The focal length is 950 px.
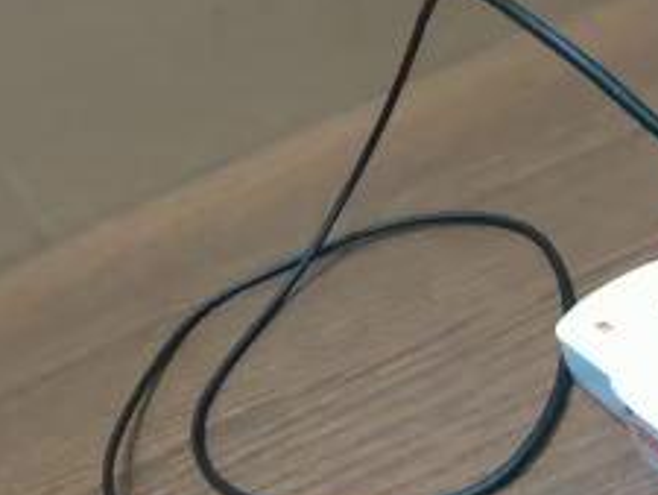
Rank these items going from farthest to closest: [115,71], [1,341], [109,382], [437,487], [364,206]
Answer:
[115,71] > [1,341] > [364,206] > [109,382] > [437,487]

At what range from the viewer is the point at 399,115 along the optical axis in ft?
1.924

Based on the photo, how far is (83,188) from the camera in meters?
0.633

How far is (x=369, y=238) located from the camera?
487 mm

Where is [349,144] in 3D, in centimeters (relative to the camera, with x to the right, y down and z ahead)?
(1.1, -6.3, 58.3)

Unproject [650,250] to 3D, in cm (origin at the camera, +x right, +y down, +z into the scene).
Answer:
(12.8, 0.0, 40.1)

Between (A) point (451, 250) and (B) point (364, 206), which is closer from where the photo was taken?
(A) point (451, 250)

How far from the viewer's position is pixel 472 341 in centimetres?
39.7

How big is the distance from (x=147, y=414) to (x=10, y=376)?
11.9 cm

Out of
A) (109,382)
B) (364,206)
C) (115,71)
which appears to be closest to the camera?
(109,382)

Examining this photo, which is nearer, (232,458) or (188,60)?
(232,458)

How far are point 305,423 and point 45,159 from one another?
316 mm

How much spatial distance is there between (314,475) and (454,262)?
0.412 ft

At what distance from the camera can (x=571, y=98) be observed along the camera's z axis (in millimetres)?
525

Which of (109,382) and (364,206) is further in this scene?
(364,206)

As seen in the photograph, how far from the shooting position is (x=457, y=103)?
57.2 cm

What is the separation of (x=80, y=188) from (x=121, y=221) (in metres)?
0.039

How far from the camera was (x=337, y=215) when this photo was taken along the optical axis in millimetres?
505

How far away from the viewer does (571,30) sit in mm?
590

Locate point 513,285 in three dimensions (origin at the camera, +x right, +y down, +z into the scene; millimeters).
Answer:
(76, 15, 415)

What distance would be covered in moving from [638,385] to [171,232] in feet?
1.160

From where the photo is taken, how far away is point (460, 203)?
484 millimetres

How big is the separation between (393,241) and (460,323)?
3.16 inches
